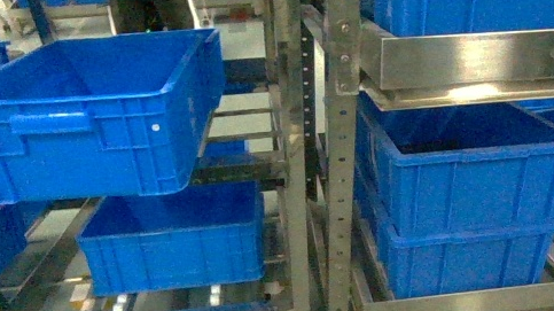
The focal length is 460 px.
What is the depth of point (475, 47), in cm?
62.3
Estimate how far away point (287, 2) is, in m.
0.676
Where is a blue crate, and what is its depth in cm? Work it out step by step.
Position in the image: (194, 236)
Edges: (81, 248), (261, 229)
Apparent size = sqrt((261 - 81)^2 + (248 - 229)^2) = 181 px
Actual size ≈ 41.2 cm
Distance = focal length * actual size / apparent size = 460 * 41.2 / 181 = 104.7 cm
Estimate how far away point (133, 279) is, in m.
1.103
